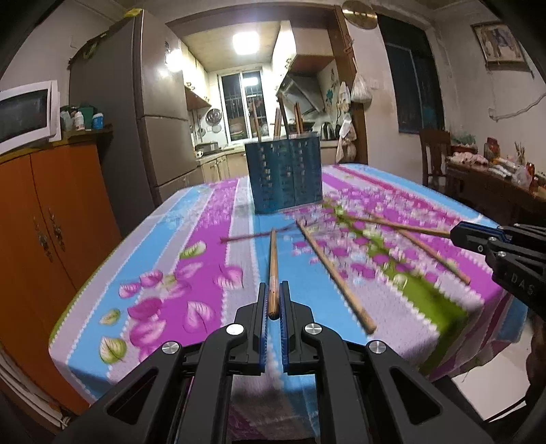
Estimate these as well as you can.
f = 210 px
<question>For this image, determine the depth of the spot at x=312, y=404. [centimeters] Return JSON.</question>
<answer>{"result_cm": 10.4}</answer>
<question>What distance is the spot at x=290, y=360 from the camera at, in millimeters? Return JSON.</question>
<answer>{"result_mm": 66}</answer>
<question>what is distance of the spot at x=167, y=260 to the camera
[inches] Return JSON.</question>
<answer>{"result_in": 11.6}</answer>
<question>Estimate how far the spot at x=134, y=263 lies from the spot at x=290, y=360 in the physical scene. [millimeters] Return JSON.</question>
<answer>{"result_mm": 329}</answer>
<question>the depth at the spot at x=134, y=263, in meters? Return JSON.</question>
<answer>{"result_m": 0.294}</answer>
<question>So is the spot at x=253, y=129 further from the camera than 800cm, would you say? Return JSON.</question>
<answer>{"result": false}</answer>
